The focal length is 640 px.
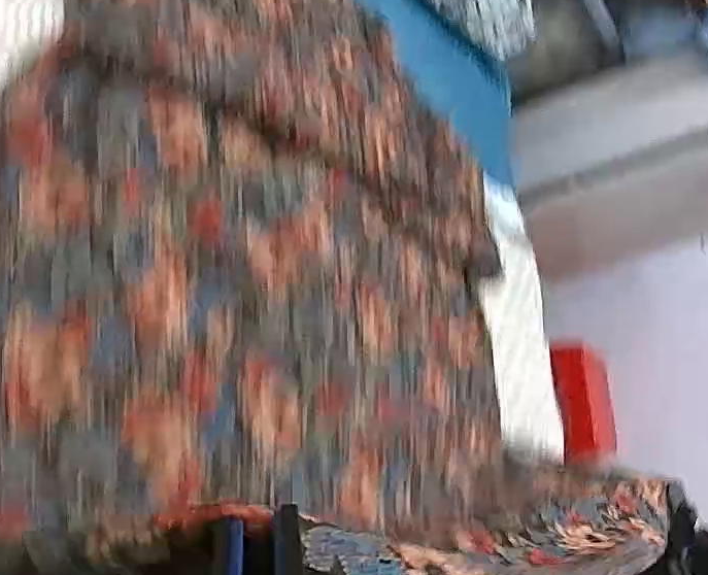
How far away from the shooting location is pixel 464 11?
856 mm

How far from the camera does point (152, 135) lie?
0.304m

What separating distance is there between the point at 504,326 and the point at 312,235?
1.034 feet

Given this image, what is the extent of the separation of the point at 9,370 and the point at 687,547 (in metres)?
0.516

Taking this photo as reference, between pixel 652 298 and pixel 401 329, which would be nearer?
pixel 401 329

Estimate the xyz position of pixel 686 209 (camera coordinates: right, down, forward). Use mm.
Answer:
(624, -159, 1062)

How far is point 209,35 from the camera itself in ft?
1.133

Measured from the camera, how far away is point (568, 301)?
174.6 cm

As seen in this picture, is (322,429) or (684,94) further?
(684,94)

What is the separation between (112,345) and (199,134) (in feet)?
0.450

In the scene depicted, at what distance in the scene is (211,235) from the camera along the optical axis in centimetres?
32.0

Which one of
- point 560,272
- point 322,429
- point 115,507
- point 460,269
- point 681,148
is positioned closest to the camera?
point 115,507

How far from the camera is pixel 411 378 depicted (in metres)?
0.438

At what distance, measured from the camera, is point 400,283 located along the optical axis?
46.8 centimetres

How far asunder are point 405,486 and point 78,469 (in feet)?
0.752

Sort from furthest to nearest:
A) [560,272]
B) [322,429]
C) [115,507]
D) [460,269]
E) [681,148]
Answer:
[560,272], [681,148], [460,269], [322,429], [115,507]

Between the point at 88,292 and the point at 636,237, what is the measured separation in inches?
44.90

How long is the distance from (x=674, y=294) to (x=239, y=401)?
1580 millimetres

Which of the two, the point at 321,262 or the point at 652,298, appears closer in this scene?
the point at 321,262

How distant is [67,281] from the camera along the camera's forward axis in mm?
242

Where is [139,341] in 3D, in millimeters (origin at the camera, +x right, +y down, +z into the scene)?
(-93, 23, 263)

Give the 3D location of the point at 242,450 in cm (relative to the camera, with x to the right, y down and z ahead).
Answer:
(-5.3, 7.8, 29.3)

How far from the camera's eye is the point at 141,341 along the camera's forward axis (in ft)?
0.868
